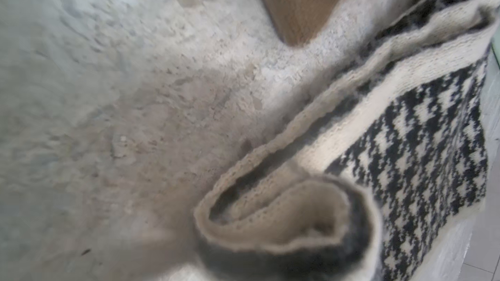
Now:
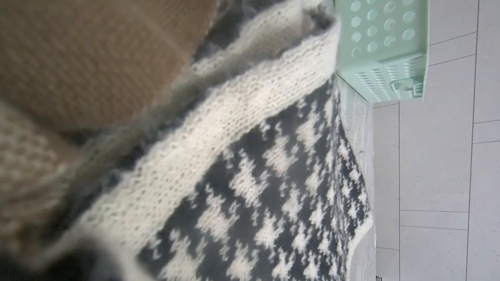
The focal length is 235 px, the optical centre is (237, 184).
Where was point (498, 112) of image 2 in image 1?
out of view
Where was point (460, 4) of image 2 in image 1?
out of view
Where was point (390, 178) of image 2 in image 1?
out of view
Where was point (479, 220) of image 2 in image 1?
out of view
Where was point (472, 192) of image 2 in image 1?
out of view
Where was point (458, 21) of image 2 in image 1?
out of view
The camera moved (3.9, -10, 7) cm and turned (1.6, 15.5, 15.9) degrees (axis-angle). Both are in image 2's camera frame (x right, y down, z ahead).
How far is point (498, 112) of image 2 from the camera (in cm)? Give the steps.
Same point in image 1: out of view, so can't triangulate
Depth ≈ 48.6 cm
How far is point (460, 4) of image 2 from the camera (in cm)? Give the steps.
Same point in image 1: out of view, so can't triangulate
Depth ≈ 49.3 cm
